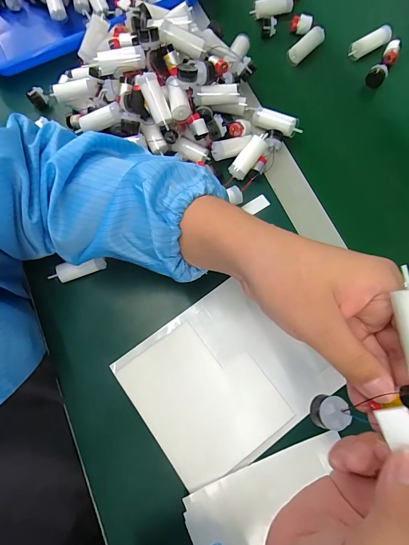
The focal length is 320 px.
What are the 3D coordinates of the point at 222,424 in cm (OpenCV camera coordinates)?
(1.8, 14.7, 30.8)

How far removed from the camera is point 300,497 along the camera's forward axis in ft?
0.70

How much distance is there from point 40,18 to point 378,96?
0.48 meters

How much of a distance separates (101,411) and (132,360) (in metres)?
0.06

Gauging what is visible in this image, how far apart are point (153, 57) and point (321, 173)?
0.30 meters

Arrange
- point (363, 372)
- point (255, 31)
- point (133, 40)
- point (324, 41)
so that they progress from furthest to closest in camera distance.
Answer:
point (255, 31)
point (324, 41)
point (133, 40)
point (363, 372)

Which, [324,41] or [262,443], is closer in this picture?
[262,443]

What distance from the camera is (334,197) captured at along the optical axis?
0.54 m

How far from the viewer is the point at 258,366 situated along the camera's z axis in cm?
31.7

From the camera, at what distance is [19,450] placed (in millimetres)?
232

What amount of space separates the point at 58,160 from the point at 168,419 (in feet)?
0.82

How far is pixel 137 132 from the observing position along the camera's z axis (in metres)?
0.35

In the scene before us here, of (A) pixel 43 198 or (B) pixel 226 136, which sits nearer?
(A) pixel 43 198

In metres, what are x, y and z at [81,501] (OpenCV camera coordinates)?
(-0.117, 0.218, 0.304)

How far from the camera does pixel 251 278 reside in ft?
0.68

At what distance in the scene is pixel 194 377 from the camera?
1.051 ft

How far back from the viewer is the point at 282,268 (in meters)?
0.19

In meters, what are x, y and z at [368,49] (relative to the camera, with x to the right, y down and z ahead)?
(0.219, -0.298, 0.427)

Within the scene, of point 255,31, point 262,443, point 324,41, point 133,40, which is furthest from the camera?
point 255,31

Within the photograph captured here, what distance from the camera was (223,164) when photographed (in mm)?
368

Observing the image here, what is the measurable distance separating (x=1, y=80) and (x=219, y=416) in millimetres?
517

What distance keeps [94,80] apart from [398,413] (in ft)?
1.39
